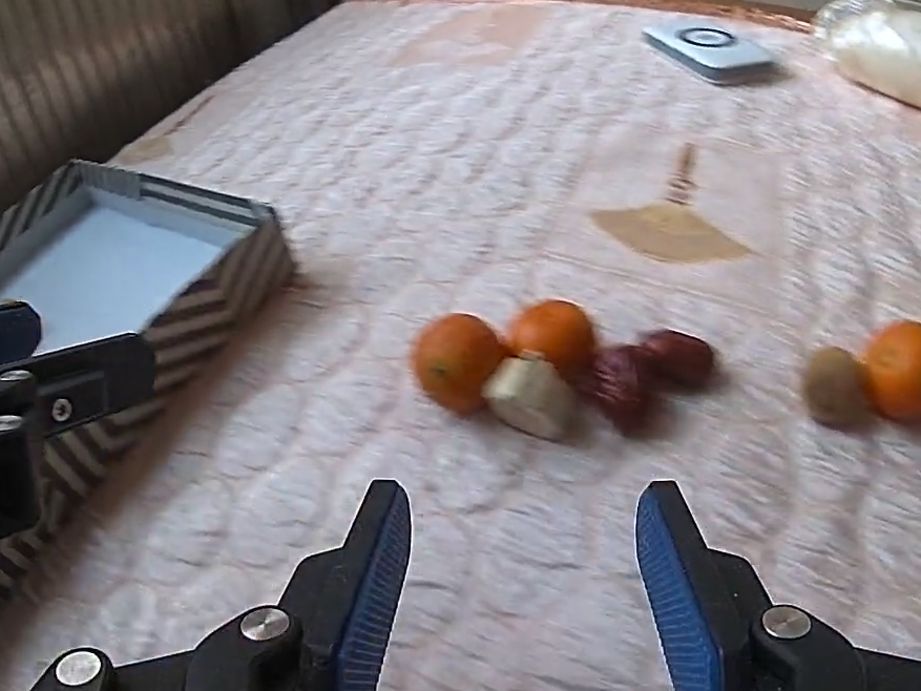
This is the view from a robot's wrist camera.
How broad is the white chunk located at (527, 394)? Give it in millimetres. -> 29 millimetres
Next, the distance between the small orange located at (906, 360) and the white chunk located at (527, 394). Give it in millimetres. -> 127 millimetres
